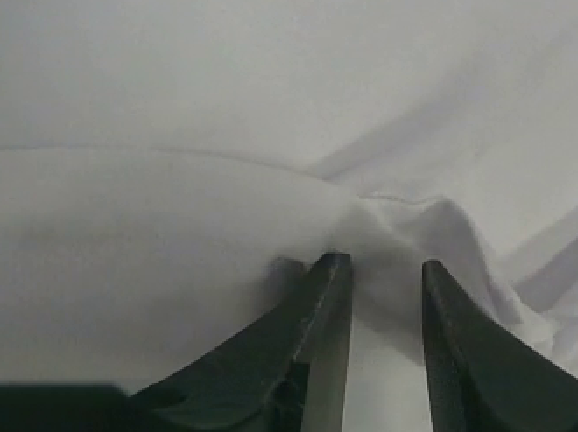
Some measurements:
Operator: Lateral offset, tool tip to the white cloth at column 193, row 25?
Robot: Left by 3.5 cm.
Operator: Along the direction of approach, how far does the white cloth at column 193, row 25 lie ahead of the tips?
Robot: 2.4 cm.
